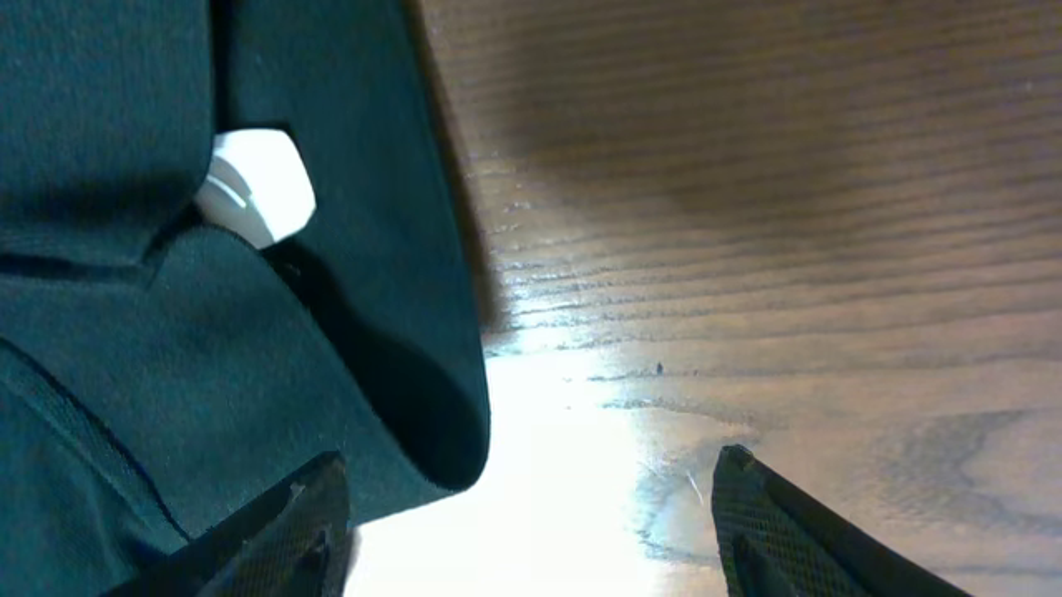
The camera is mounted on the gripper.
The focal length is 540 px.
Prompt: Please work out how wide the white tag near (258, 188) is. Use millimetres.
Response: 34 mm

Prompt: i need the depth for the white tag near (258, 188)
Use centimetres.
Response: 15.2 cm

